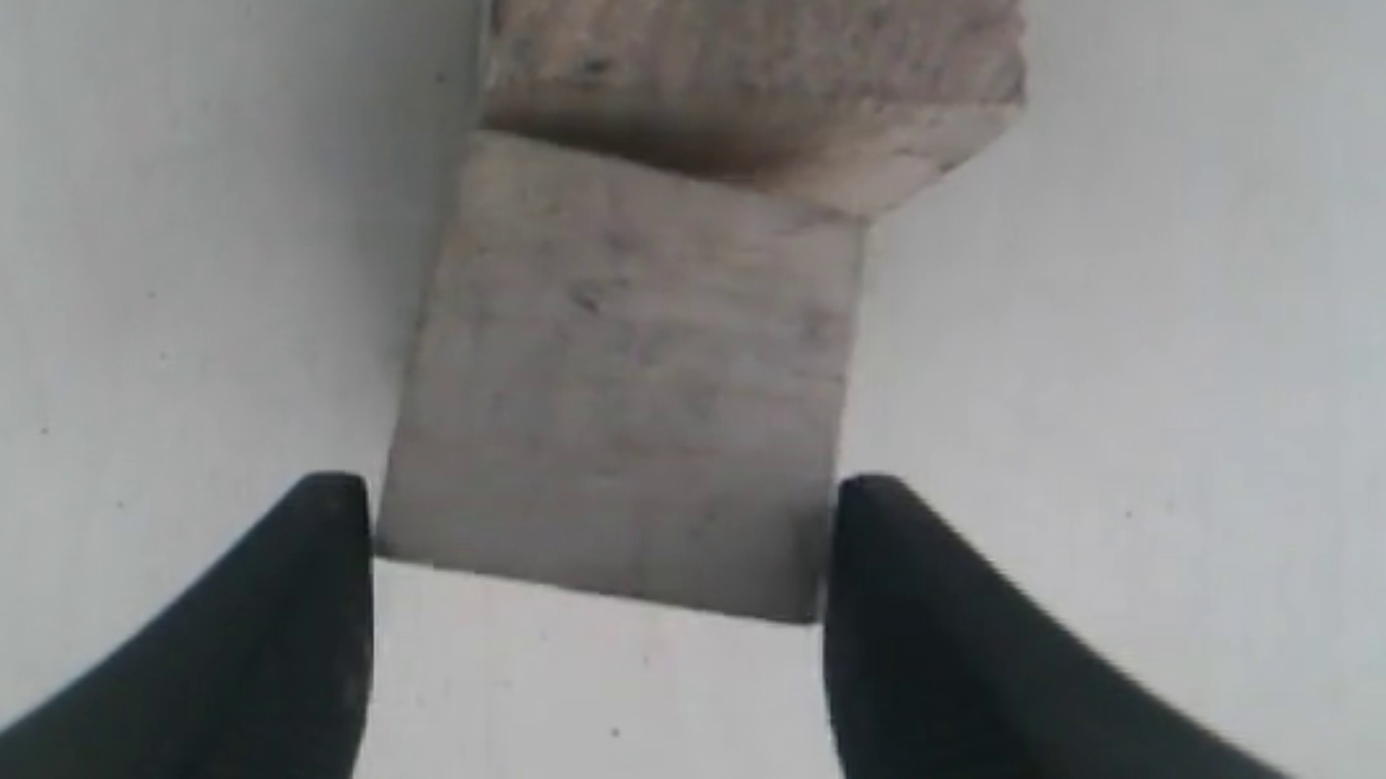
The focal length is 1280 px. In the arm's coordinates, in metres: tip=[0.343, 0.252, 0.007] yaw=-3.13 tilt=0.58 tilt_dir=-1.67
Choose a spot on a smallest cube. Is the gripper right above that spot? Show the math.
Smallest cube: pixel (626, 421)
Where the gripper would land: (590, 552)
Error right in the picture ≈ 0.002 m
Error up in the picture ≈ 0.012 m
Picture right, in the arm's axes = (cos(yaw), sin(yaw)) = (cos(-3.13), sin(-3.13)) = (-1.000, -0.012)
Picture up, in the arm's axes = (-sin(yaw), cos(yaw)) = (0.012, -1.000)
Move = error right · picture right + error up · picture up = 0.002 · (-1.000, -0.012) + 0.012 · (0.012, -1.000) = (-0.002, -0.012) m
New position = tip + move = (0.343, 0.252) + (-0.002, -0.012) = (0.341, 0.240) m
Distance to move = √((-0.002)² + (-0.012)²) = 0.012 m
Lined up (within 0.02 m)? 0.012 < 0.02, so yes
